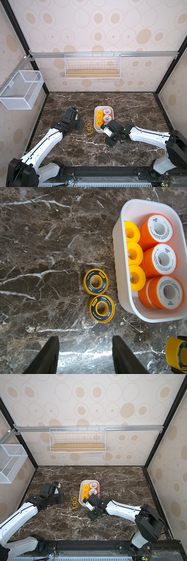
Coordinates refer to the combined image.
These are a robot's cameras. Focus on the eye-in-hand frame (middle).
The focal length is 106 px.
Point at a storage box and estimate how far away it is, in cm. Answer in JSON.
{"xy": [119, 285], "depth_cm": 23.9}
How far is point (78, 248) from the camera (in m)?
0.25
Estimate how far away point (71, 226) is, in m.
0.26
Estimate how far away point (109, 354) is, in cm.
23.6
